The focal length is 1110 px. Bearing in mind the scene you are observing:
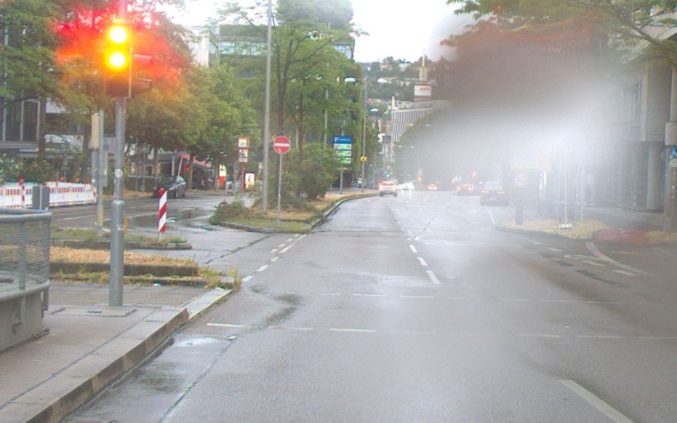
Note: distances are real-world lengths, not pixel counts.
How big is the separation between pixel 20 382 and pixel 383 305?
25.5ft

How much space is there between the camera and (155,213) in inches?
1092

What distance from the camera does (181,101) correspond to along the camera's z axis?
264 ft

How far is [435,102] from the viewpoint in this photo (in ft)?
137

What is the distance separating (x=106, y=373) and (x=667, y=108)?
199ft

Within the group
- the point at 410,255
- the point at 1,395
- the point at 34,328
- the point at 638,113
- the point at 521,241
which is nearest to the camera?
the point at 1,395

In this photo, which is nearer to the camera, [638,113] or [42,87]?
[42,87]

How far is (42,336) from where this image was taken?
1014 centimetres

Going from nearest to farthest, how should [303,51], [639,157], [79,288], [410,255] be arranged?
[79,288] → [410,255] → [303,51] → [639,157]

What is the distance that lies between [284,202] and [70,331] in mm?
37921

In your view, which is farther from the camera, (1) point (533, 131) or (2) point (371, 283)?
(1) point (533, 131)

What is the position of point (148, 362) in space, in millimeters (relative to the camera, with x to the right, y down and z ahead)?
(-1727, 1304, 10249)

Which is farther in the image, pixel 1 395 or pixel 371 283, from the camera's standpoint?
pixel 371 283

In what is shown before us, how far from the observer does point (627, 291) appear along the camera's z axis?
1837 cm

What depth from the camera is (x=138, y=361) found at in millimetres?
9831

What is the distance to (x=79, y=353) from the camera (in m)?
9.42

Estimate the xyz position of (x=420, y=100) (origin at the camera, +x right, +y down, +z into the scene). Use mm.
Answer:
(3083, -4012, 41720)

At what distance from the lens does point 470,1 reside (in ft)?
150

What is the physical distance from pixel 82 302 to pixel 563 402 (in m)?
7.47

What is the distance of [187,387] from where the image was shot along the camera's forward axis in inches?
350

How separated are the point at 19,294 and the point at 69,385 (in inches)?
66.1

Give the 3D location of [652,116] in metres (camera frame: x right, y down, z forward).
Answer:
(18.74, -5.40, 65.27)

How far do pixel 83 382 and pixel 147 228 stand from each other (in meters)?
19.9
